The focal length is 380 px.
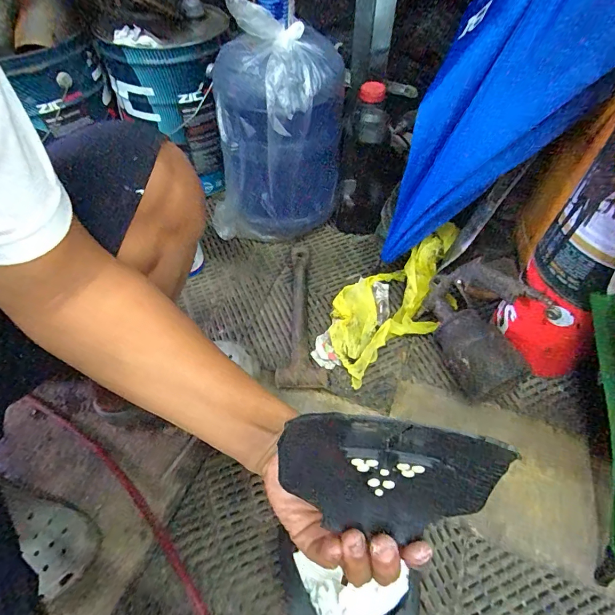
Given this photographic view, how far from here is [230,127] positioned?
68.7 cm

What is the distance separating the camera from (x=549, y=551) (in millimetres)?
576

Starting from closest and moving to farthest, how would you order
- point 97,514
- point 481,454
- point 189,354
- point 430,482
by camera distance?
point 481,454
point 430,482
point 189,354
point 97,514

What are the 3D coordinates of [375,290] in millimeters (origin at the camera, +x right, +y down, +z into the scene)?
(140, -39, 791)

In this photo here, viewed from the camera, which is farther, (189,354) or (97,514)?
(97,514)

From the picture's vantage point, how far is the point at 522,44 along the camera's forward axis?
1.812ft

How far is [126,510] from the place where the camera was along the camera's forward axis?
0.598m

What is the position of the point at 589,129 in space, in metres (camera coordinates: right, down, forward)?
(0.425, -0.272, 0.564)

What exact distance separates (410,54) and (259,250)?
2.027 feet

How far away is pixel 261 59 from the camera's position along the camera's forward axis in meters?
0.623

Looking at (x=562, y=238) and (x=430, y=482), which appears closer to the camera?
(x=430, y=482)

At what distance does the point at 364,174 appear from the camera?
2.682 feet

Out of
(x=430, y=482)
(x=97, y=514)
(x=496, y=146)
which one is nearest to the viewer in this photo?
(x=430, y=482)

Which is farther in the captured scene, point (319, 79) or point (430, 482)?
point (319, 79)

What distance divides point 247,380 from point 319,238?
618 mm

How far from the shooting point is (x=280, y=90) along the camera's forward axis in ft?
2.034

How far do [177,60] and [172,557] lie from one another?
883 mm

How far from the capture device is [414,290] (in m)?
0.766

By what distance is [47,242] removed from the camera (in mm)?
252

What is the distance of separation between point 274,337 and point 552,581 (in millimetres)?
551

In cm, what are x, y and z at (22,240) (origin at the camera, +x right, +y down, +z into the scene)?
(-18.8, -4.5, 23.8)

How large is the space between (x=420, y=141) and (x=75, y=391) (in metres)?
0.815

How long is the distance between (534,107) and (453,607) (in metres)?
0.736
